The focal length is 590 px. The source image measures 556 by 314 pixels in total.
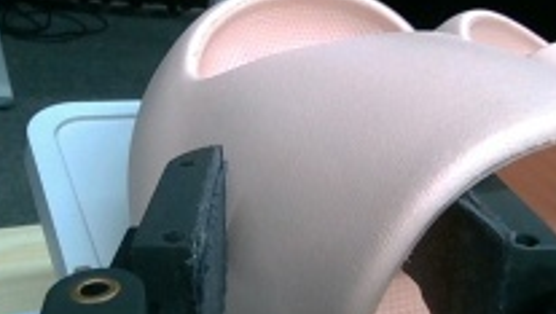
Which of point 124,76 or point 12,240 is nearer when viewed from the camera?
point 12,240

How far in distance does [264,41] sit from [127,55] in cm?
188.3

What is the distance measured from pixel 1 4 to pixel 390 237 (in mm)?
2164

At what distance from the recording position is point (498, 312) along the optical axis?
0.074m

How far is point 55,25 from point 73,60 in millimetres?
241

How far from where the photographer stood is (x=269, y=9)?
0.696 feet

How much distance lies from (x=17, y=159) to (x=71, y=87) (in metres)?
0.371

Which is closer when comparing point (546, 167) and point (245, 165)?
point (245, 165)

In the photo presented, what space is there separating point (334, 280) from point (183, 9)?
7.885 feet

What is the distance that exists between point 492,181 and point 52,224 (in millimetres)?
132

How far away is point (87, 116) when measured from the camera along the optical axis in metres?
0.221

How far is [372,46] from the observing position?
0.392 ft

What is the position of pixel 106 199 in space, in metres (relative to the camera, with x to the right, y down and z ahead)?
(-0.056, 0.014, 0.188)

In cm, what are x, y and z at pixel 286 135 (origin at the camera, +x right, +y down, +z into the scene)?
(0.1, -0.4, 10.3)

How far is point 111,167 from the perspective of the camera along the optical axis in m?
0.202

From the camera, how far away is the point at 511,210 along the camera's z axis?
3.13 inches

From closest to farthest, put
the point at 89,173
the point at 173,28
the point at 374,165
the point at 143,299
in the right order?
the point at 143,299 → the point at 374,165 → the point at 89,173 → the point at 173,28

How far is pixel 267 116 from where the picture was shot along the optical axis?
0.370 feet

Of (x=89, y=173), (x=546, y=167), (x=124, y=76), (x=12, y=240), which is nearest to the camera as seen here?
(x=546, y=167)

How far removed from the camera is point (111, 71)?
1.881 meters

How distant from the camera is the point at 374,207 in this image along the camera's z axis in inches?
3.21

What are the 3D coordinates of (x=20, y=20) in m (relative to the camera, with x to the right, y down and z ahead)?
(-0.877, -0.466, 1.965)

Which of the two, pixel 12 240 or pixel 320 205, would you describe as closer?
pixel 320 205
